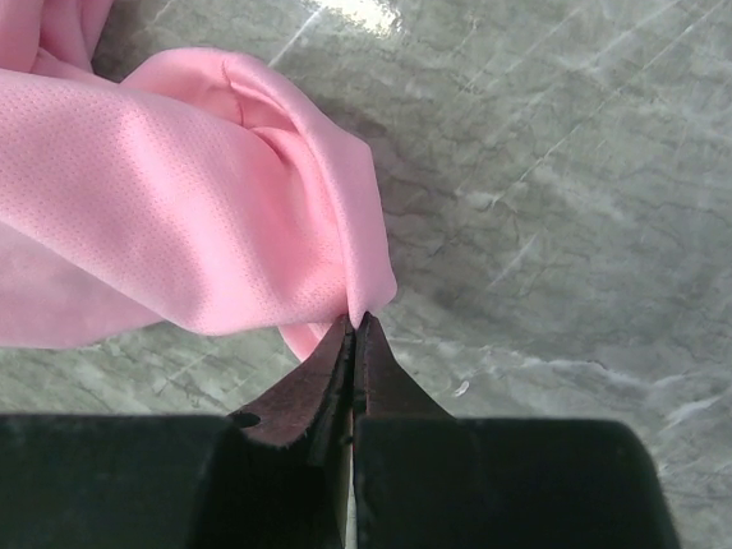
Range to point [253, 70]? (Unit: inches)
5.9 inches.

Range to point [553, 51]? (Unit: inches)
6.8 inches.

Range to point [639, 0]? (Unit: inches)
6.4 inches.

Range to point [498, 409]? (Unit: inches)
8.7 inches.

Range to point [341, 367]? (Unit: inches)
4.1 inches.

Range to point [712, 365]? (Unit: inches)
7.7 inches.

